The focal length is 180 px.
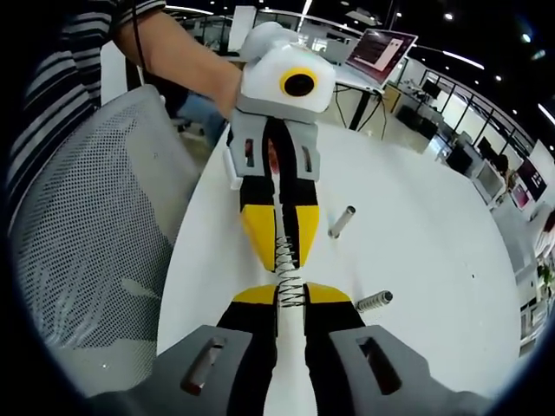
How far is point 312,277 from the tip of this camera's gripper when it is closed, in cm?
8.6

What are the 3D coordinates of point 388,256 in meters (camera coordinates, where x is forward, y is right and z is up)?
(0.240, 0.156, -0.079)

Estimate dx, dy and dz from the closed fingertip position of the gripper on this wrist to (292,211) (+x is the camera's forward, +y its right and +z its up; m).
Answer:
(0.011, 0.001, 0.056)

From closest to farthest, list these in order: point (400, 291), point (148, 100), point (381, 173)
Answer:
point (148, 100) < point (400, 291) < point (381, 173)

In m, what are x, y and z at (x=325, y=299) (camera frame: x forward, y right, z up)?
(0.084, 0.021, -0.049)

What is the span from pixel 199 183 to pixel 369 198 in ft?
0.977

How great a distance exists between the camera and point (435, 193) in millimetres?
399

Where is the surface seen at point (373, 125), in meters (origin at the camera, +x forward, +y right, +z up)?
(2.798, 1.571, 1.415)

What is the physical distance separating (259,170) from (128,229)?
163 mm

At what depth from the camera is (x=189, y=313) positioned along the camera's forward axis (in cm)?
14.8

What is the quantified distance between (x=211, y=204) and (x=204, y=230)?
4.3 cm

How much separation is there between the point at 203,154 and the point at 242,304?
157.1cm

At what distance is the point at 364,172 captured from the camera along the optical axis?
37.0 centimetres

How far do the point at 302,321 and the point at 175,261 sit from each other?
0.521 feet

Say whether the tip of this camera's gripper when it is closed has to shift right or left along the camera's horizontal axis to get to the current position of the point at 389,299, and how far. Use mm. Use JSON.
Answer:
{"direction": "right", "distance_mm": 96}

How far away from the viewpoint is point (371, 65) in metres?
0.443

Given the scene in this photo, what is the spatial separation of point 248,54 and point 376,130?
3229mm

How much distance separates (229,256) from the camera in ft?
0.662

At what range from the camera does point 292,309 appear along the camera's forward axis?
6.86 inches

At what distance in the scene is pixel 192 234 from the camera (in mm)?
208

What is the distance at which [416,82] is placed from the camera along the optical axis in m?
3.321

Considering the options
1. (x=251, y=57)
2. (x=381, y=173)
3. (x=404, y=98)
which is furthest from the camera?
(x=404, y=98)

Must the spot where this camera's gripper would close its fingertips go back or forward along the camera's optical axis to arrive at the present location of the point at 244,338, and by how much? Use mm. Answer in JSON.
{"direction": "back", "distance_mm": 74}

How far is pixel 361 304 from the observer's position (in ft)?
0.572

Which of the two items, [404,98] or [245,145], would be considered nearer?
[245,145]

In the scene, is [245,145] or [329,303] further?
[245,145]

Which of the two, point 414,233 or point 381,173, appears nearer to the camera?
point 414,233
